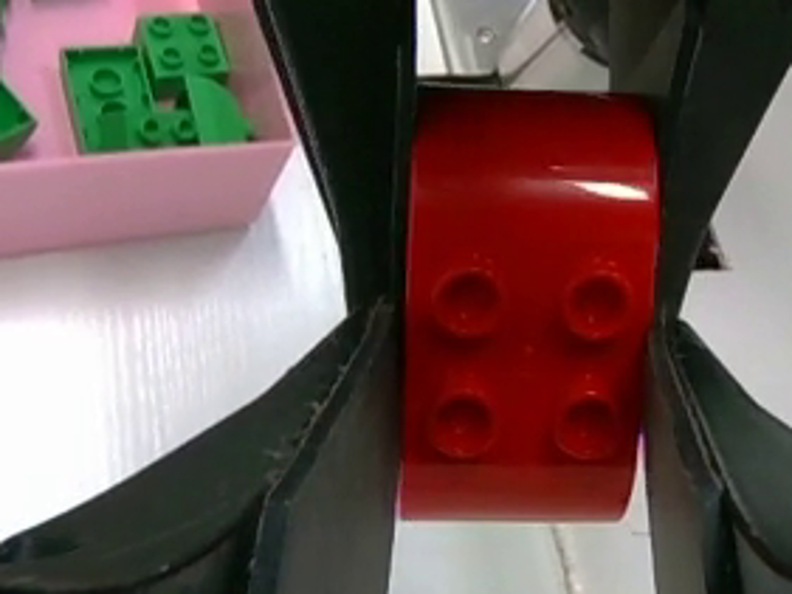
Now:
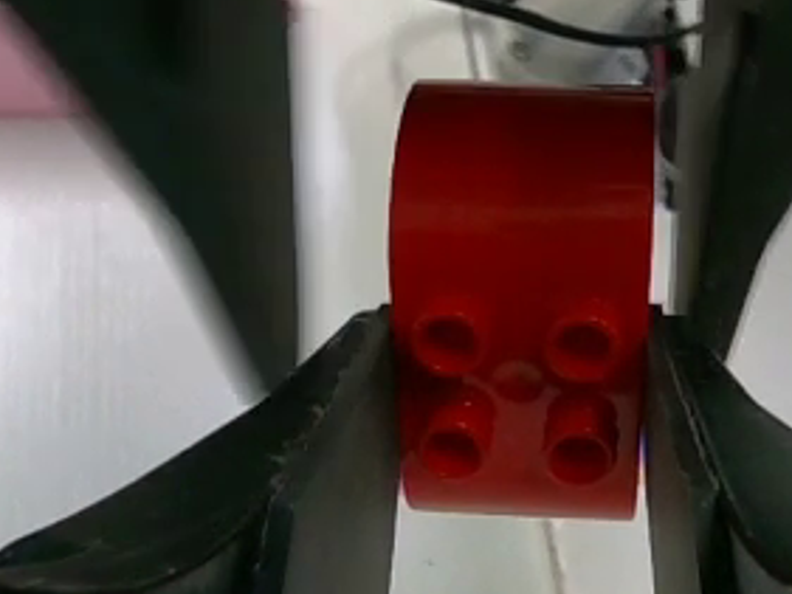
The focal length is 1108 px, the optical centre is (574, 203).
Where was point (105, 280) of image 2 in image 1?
[141, 394]
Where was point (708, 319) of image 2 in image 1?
moved
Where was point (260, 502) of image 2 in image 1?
on the gripper
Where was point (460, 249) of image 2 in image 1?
moved
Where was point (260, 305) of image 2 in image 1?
moved
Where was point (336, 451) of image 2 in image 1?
on the gripper
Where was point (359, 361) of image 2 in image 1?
on the gripper
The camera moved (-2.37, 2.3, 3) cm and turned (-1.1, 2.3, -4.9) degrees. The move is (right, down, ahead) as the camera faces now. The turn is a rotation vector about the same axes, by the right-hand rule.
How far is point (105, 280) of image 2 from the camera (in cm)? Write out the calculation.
In image 1: (141, 394)
Lens distortion: small
With the camera's turn undone = (141, 394) rotated by (1.1, -2.3, 4.9) degrees = (76, 335)
Shift in y = 335 − 280 = 55 px
Pixels from centre = 335 − 203 = 132 px
Depth = (focal length × move down − pixels from centre × move ahead) / shift = (1108 × 2.3 − 132 × 3) / 55 = (2548.4 − 396) / 55 = 2152.4 / 55 = 39.1 cm
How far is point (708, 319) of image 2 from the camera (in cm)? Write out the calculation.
In image 1: it moved, so can't triangulate
Depth by eye ≈ 15.0 cm
